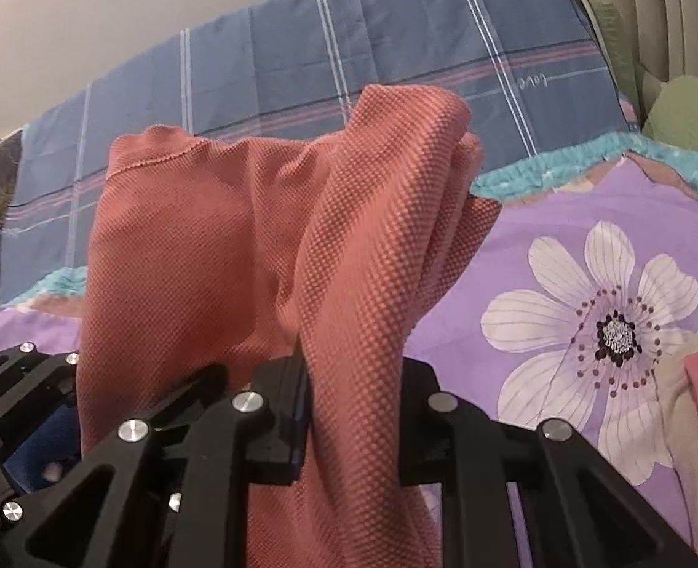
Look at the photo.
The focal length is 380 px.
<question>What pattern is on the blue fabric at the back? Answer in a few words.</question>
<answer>Plaid with white and pink lines</answer>
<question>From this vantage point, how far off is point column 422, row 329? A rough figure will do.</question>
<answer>325 mm</answer>
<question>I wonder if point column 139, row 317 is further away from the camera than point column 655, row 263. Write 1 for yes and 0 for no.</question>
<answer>0</answer>
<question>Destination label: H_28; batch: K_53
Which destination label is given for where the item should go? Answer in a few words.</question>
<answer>H_28</answer>
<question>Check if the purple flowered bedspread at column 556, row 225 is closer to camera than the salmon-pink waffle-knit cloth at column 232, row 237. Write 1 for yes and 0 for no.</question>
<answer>0</answer>
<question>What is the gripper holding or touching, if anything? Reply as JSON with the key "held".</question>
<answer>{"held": "salmon-pink textured cloth"}</answer>
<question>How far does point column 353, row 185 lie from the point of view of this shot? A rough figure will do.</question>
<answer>110 mm</answer>
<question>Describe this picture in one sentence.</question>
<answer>Black gripper jaws are at a bunched-up reddish-pink cloth, with purple flowered fabric and blue plaid fabric behind it.</answer>
